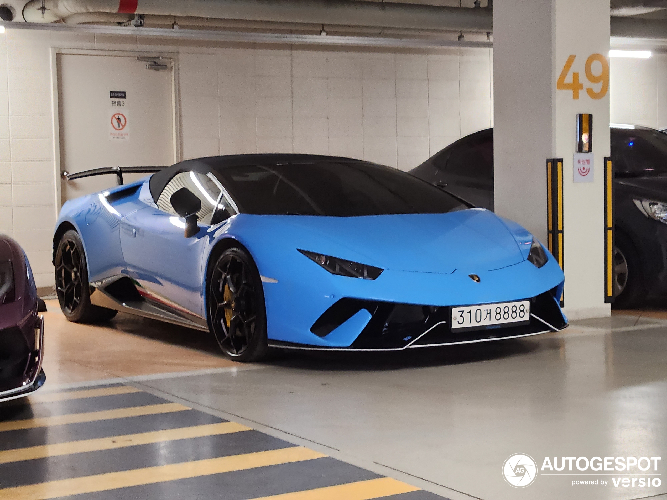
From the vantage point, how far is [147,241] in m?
5.43

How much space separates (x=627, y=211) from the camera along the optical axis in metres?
6.61

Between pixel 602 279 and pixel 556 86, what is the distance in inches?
52.7

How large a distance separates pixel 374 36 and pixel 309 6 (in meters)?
1.69

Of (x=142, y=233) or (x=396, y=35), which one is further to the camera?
(x=396, y=35)

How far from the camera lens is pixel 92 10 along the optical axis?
838 cm

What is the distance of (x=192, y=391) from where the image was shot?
161 inches

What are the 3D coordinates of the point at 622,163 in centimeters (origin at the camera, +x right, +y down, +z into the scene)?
(221, -66, 708)

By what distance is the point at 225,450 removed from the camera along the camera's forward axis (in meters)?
3.10

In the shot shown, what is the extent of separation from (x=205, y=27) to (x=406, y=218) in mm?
5731

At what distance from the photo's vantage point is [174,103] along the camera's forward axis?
31.8 ft

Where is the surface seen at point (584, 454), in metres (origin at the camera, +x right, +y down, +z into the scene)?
(0.79, 0.65, 2.93)

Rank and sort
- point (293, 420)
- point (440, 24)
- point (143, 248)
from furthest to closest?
1. point (440, 24)
2. point (143, 248)
3. point (293, 420)

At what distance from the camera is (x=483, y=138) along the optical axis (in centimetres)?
765

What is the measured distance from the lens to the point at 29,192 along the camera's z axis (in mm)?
9109

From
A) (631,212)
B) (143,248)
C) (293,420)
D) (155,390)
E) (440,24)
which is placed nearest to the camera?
(293,420)

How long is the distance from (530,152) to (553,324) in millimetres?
1869

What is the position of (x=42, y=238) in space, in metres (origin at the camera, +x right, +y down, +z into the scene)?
(-2.88, -0.11, 9.17)

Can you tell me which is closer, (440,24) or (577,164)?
(577,164)

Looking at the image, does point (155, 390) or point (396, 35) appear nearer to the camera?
point (155, 390)

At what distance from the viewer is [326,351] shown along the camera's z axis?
4.52 meters

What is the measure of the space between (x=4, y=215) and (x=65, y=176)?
698mm

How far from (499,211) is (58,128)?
4.80 m
